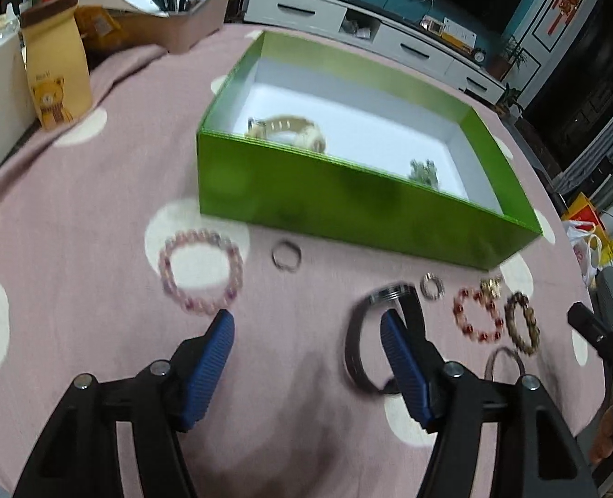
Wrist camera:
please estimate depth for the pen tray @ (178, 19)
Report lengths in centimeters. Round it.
Its depth is about 25 centimeters.
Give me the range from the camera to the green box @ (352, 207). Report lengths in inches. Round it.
Its depth is about 7 inches.
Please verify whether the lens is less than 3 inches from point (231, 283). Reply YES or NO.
NO.
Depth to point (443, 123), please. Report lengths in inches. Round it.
It's roughly 12 inches from the lens.
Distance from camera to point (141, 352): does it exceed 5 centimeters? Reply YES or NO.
YES.
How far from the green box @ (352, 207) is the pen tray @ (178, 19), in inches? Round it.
The distance is about 14 inches.
